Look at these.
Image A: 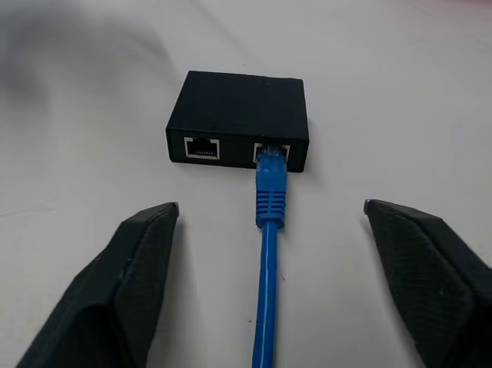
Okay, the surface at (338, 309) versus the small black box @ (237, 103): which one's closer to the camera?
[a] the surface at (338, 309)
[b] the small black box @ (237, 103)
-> [a]
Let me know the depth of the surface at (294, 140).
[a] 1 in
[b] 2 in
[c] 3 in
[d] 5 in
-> [d]
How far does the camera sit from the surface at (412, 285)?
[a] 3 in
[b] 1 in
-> [a]
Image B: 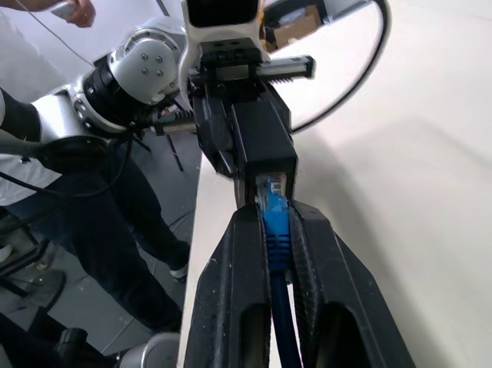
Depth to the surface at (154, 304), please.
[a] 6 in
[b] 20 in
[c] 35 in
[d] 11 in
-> [c]
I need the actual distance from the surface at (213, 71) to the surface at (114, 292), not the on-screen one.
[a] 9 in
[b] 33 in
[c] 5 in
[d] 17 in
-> [b]
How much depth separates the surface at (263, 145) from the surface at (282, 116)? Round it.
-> 1 in.
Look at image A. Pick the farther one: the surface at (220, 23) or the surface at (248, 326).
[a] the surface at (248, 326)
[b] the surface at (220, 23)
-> [b]
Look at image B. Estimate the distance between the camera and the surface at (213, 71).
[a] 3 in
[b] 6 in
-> [b]
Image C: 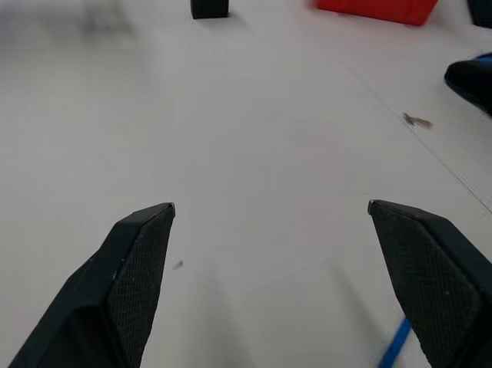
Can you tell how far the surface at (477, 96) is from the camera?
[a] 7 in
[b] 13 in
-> [b]
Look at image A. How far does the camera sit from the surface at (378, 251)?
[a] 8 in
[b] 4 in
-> [b]
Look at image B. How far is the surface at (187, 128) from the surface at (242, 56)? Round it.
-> 2 in.
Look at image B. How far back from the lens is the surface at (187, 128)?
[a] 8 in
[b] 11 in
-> [a]
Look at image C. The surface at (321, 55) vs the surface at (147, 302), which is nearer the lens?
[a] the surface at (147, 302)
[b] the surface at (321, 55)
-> [a]
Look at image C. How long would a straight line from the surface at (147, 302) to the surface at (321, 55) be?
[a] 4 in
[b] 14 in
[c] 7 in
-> [b]
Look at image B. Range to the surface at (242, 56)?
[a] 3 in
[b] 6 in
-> [b]
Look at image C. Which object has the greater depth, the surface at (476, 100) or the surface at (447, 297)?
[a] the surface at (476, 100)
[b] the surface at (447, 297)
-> [a]
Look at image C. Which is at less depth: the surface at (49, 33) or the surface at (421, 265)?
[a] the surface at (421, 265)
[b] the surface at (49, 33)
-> [a]
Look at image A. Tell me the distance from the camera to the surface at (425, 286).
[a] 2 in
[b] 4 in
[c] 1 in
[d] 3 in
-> [d]
